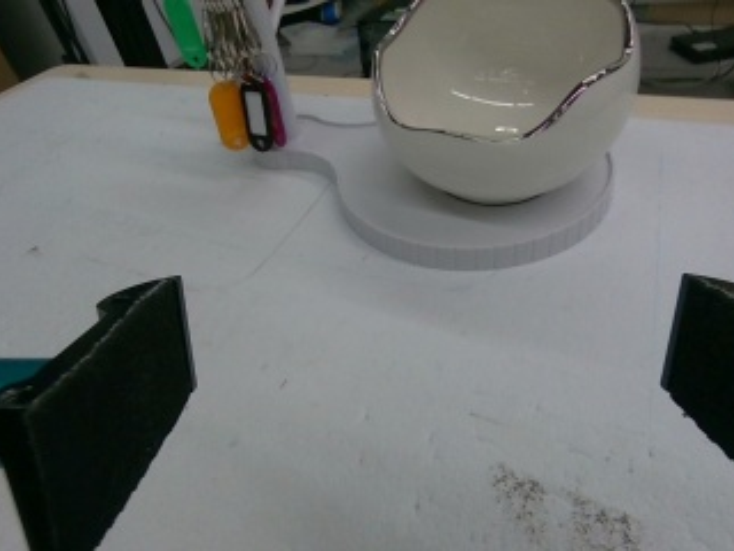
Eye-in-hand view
Looking at this photo, what's the depth of the bowl at (x=508, y=104), in m? Leave out the unit.
0.298
does the tags at (x=248, y=109) exceed 0.25 m in distance from the camera
True or false?
True
Range to the spot at pixel (x=65, y=249), in m? Leave out the unit.
0.329
What is the distance between the camera and the spot at pixel (x=241, y=324), in m? Leave out the unit.
0.258
Where along the depth axis is the spot at pixel (x=33, y=301), counting from the camera, in m? Leave out the unit.
0.295
How much more distant than the spot at pixel (x=494, y=148) is the spot at pixel (x=47, y=295), in m? Leave out the unit.
0.077
the spot at pixel (x=579, y=92) further from lens than the spot at pixel (x=498, y=214)
True or false?
False
